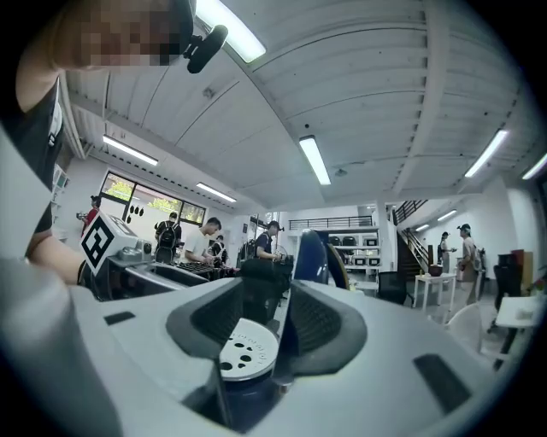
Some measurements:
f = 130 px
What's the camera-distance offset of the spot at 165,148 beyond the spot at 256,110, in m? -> 0.49 m
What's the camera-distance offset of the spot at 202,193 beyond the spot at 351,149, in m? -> 2.50 m
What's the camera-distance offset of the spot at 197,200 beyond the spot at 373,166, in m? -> 2.39 m
